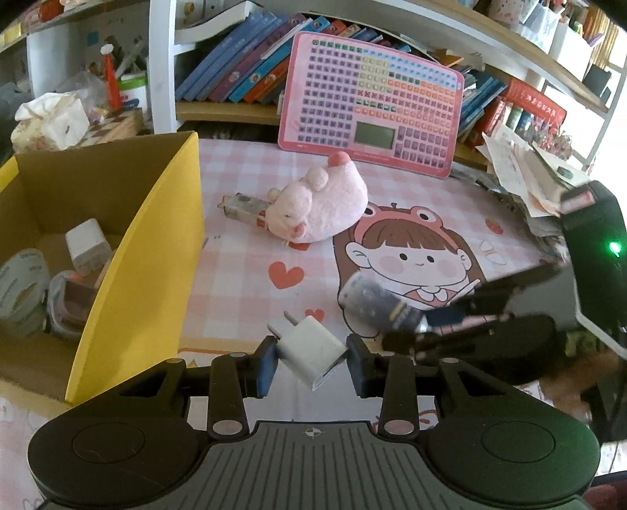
The arm sets a ruler down so it separates the pink plush pig from the white cube charger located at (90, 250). Which side of the ruler is the white cube charger on in the image, right or left?
A) right
B) left
Answer: B
To move the view from the pink plush pig over to the white cube charger, should the frame pan left or right?
A) right
B) left
Answer: B
